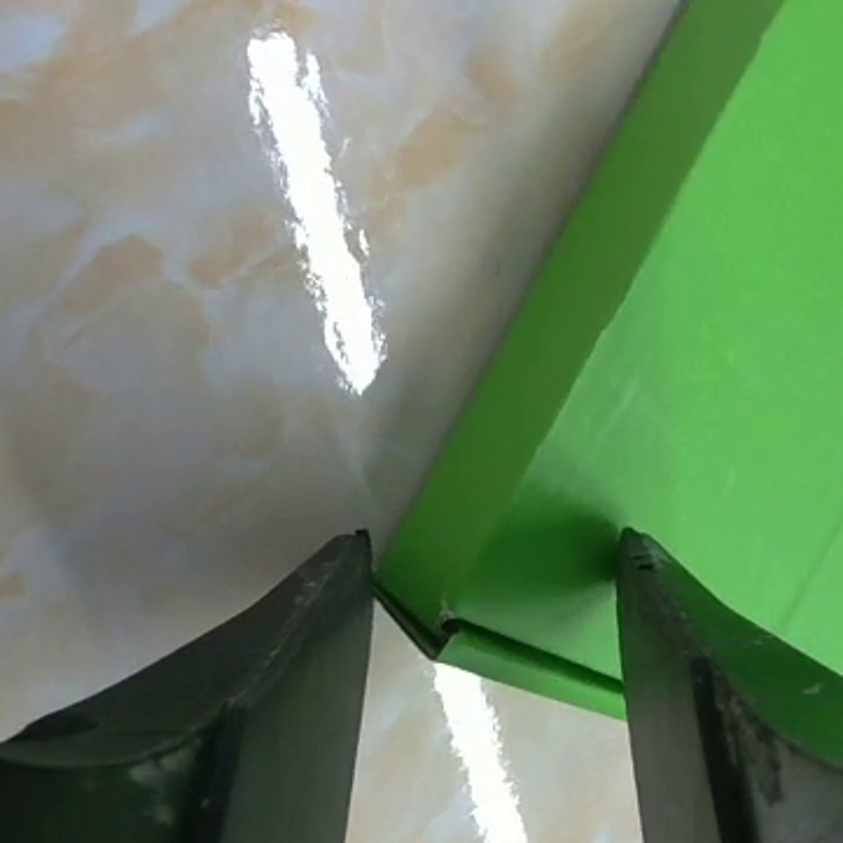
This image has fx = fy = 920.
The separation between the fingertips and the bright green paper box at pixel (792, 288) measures 7.0cm.
